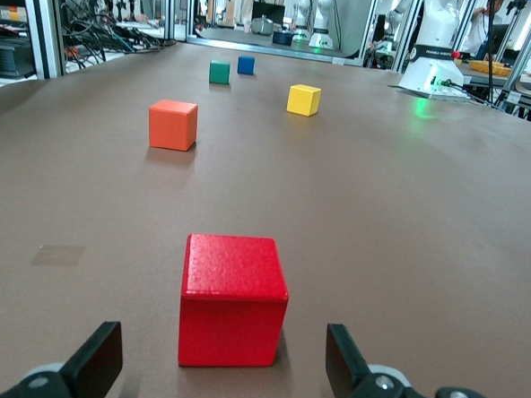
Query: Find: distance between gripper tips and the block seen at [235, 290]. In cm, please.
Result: 2.3
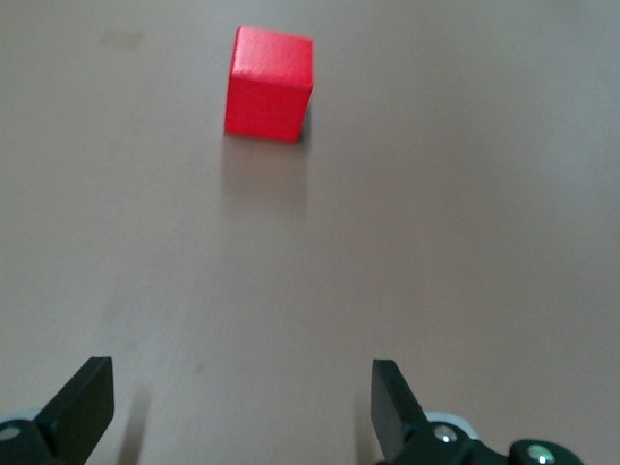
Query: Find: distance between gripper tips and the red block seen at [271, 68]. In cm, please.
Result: 16.5
